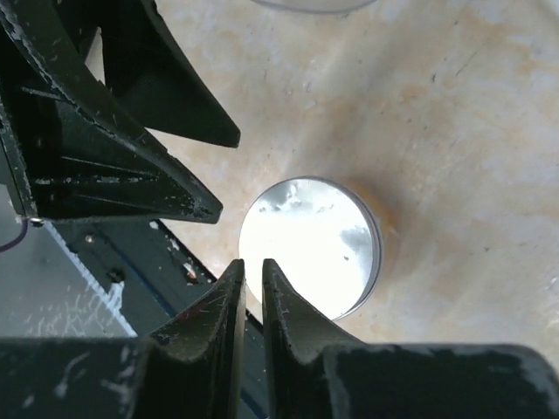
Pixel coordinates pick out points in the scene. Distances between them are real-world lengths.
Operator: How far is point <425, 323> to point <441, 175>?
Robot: 9.6 cm
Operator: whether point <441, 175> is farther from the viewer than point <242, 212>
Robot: no
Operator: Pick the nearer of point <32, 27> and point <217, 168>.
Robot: point <32, 27>
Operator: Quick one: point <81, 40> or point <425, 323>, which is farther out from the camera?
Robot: point <425, 323>
